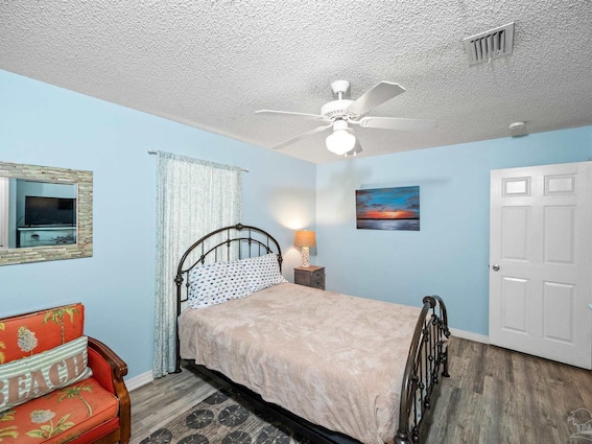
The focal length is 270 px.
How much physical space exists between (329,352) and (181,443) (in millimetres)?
1205

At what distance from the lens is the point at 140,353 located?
2507 mm

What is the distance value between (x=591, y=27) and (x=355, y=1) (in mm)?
1240

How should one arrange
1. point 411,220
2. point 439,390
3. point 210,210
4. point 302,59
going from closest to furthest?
point 302,59
point 439,390
point 210,210
point 411,220

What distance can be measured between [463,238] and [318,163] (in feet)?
8.18

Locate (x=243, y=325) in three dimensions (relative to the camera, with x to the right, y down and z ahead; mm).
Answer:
(-426, 840, 2221)

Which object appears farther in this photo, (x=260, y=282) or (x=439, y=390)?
(x=260, y=282)

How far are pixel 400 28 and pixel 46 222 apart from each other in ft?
8.65

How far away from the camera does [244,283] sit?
120 inches

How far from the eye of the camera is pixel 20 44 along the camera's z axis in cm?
153

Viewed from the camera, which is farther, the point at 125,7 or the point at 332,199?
the point at 332,199

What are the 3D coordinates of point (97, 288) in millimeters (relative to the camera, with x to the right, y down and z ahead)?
(-1639, 552, 2239)

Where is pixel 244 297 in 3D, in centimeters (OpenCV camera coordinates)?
(-55, 81, 295)

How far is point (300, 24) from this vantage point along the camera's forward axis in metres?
1.37

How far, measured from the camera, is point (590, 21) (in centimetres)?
136

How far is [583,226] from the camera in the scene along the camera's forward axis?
2.81m

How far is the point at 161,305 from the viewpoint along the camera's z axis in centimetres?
261

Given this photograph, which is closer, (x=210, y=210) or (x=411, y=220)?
(x=210, y=210)

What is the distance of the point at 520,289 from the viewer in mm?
3120

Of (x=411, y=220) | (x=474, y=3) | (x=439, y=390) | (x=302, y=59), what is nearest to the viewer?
(x=474, y=3)

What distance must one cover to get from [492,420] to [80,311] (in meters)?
3.20

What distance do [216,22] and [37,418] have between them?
7.50 ft

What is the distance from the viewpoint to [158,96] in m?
2.19
